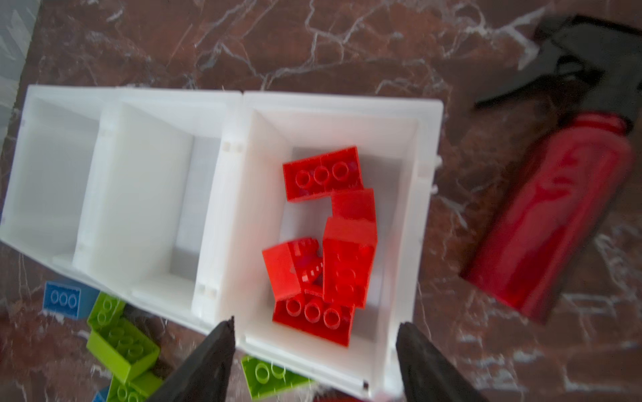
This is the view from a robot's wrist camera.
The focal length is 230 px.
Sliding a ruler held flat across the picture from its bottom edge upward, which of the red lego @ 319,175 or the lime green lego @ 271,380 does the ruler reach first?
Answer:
the lime green lego
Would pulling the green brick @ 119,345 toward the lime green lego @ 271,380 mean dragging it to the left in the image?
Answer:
no
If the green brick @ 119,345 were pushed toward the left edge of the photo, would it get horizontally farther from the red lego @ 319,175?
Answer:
yes
